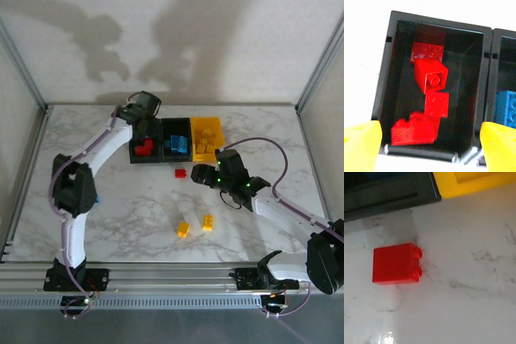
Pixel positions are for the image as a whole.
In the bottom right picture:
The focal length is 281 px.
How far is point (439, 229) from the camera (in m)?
0.241
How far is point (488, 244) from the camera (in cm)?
21.7
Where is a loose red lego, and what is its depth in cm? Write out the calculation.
Location: (397, 264)
Edge pixels: (372, 265), (419, 262)
Apparent size = sqrt((419 - 372)**2 + (265 - 262)**2) = 47 px
True size ~ 4.2 cm
Distance from the camera = focal length * true size / apparent size = 281 * 4.2 / 47 = 25.1 cm
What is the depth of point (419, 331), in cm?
23.0
